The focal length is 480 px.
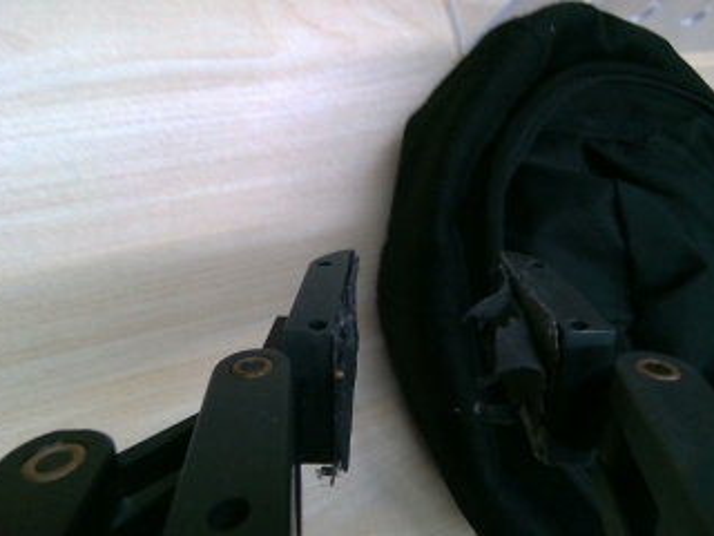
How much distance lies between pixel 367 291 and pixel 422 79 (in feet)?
0.296

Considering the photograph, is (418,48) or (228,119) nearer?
(228,119)

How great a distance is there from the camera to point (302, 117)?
0.560ft

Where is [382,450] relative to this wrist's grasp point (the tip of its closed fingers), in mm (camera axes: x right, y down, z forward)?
(-8, 54, 49)

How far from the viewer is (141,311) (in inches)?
5.59

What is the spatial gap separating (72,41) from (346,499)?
0.163 metres

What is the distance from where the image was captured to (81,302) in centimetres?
13.7

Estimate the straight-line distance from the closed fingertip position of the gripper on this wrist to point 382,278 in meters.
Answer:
0.054

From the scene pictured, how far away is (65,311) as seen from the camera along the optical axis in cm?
13.5

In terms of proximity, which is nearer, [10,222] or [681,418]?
[681,418]

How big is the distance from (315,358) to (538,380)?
0.036 metres

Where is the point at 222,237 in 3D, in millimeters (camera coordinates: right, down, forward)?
(-42, -9, 154)

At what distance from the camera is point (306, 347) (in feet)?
0.251

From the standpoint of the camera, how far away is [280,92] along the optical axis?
16.9 cm

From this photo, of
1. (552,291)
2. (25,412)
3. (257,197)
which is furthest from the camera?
(257,197)

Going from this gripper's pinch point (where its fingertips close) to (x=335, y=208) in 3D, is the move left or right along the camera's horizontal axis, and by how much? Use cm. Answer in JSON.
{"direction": "left", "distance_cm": 2.4}

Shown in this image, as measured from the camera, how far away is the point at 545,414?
0.076 m

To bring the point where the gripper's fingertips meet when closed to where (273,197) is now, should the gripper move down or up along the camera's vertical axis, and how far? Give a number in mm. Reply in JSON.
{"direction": "up", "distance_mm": 30}

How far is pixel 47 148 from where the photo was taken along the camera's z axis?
0.140m

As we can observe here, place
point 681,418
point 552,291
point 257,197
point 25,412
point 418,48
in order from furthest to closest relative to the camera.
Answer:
point 418,48 > point 257,197 > point 25,412 > point 552,291 > point 681,418

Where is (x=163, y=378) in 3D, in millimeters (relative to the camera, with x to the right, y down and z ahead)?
(-55, 32, 141)

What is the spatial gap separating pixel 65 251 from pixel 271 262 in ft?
0.187

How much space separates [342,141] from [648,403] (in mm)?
137

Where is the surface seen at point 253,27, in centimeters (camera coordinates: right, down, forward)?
(-3.6, -8.4, 17.0)

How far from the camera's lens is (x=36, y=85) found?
0.465 feet

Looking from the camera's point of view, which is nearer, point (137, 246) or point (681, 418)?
point (681, 418)
